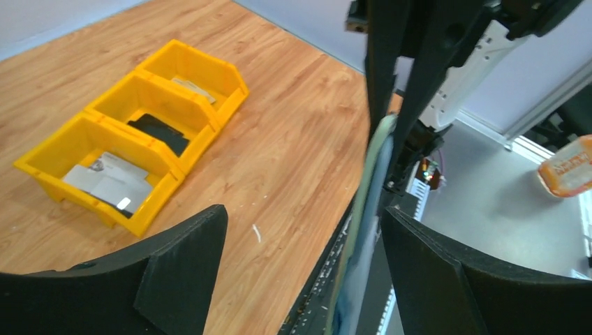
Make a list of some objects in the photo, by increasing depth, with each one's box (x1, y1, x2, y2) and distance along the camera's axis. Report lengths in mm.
- yellow plastic bin: [15, 113, 184, 237], 476 mm
- yellow plastic bin: [87, 72, 221, 174], 559 mm
- yellow plastic bin: [136, 40, 249, 127], 631 mm
- orange and white container: [538, 135, 592, 198], 699 mm

